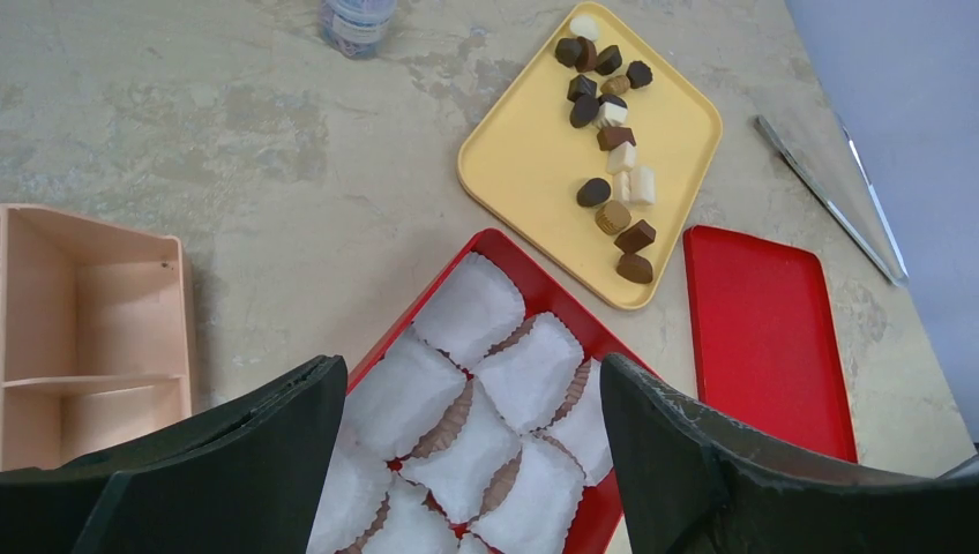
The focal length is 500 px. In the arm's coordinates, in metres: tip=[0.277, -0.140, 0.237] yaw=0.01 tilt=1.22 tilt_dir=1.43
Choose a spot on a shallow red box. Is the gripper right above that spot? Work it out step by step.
Shallow red box: at (545, 294)
Where the gripper would land: (361, 422)
Gap right in the image ≈ 0.125 m
Gap up in the image ≈ 0.098 m
Image right, in the arm's axes = (cos(yaw), sin(yaw)) = (cos(0.01), sin(0.01)) = (1.000, 0.010)
Image up, in the arm's axes = (-sin(yaw), cos(yaw)) = (-0.010, 1.000)
Move = gap right × image right + gap up × image up = 0.125 × (1.000, 0.010) + 0.098 × (-0.010, 1.000) = (0.124, 0.099) m
Target = tip + move = (0.277, -0.140) + (0.124, 0.099) = (0.401, -0.041) m
Distance to move = √(0.124² + 0.099²) = 0.159 m
Lined up (within 0.02 m)? 0.159 ≥ 0.02, so no
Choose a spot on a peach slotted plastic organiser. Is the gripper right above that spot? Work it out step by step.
Peach slotted plastic organiser: at (96, 312)
Where the gripper would land: (361, 422)
Gap right in the image ≈ -0.163 m
Gap up in the image ≈ 0.059 m
Image right, in the arm's axes = (cos(yaw), sin(yaw)) = (cos(0.01), sin(0.01)) = (1.000, 0.010)
Image up, in the arm's axes = (-sin(yaw), cos(yaw)) = (-0.010, 1.000)
Move = gap right × image right + gap up × image up = -0.163 × (1.000, 0.010) + 0.059 × (-0.010, 1.000) = (-0.164, 0.057) m
Target = tip + move = (0.277, -0.140) + (-0.164, 0.057) = (0.113, -0.083) m
Distance to move = √((-0.164)² + 0.057²) = 0.174 m
Lined up (within 0.02 m)? 0.174 ≥ 0.02, so no
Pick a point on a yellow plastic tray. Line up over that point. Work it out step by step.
Yellow plastic tray: at (531, 158)
Where the gripper would land: (361, 422)
Gap right in the image ≈ 0.131 m
Gap up in the image ≈ 0.243 m
Image right, in the arm's axes = (cos(yaw), sin(yaw)) = (cos(0.01), sin(0.01)) = (1.000, 0.010)
Image up, in the arm's axes = (-sin(yaw), cos(yaw)) = (-0.010, 1.000)
Move = gap right × image right + gap up × image up = 0.131 × (1.000, 0.010) + 0.243 × (-0.010, 1.000) = (0.129, 0.244) m
Target = tip + move = (0.277, -0.140) + (0.129, 0.244) = (0.406, 0.104) m
Distance to move = √(0.129² + 0.244²) = 0.276 m
Lined up before the move (within 0.02 m)? 0.276 ≥ 0.02, so no
